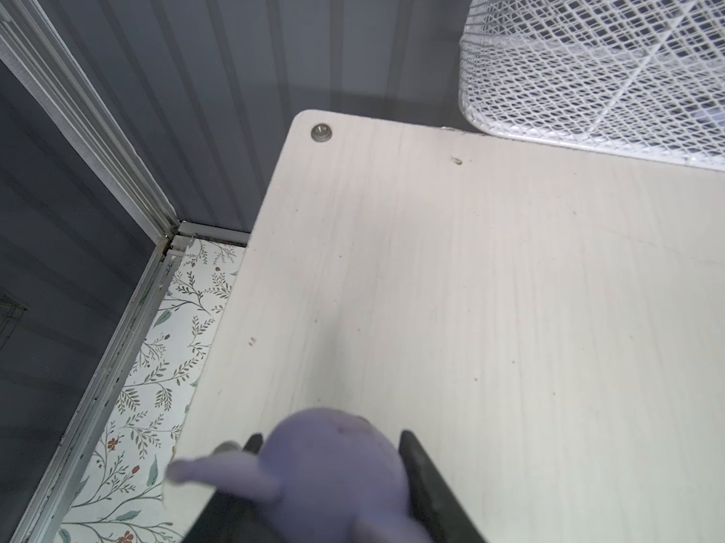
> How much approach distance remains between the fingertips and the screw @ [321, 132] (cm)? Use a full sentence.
The forward distance from the fingertips along the approach axis to the screw @ [321, 132] is 14.1 cm.
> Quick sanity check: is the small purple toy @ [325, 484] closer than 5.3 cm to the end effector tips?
Yes
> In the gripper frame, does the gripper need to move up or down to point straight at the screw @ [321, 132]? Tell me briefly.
Move up.
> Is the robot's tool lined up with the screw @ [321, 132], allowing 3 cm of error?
No
